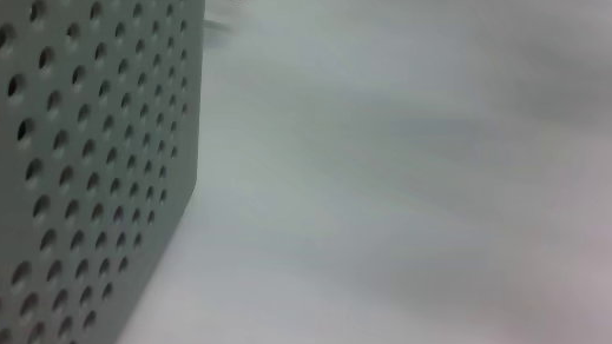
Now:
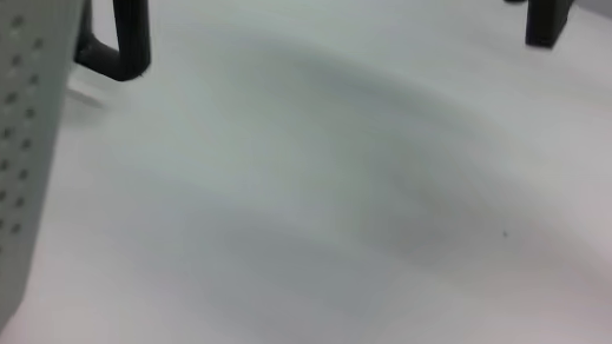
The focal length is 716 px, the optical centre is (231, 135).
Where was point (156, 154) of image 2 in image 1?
[285, 61]
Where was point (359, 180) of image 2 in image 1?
[488, 54]
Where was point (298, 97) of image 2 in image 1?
out of view
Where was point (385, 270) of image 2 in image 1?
[529, 128]
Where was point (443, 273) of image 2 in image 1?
[590, 124]
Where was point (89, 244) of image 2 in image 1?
[241, 141]
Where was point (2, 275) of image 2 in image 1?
[180, 151]
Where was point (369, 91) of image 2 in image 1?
out of view
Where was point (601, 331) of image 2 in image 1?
out of view
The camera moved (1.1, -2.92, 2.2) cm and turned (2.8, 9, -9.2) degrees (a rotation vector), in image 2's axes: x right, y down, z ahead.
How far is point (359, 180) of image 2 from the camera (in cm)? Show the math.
In image 1: (488, 54)
Lens distortion: small
Corrected for the turn = (488, 54) rotated by (-2.8, -9, 9.2) degrees = (373, 123)
Disparity in y = 123 - 180 = -57 px
Pixels from centre = 123 - 135 = -12 px
Depth = (focal length * move down - pixels from centre * move ahead) / disparity = (716 * (-2.92) - (-12) * 2.2) / (-57) = (-2090.72 - (-26.4)) / (-57) = -2064.32 / (-57) = 36.2 cm
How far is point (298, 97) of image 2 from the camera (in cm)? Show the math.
In image 1: out of view, so can't triangulate
Estimated depth: about 41.9 cm
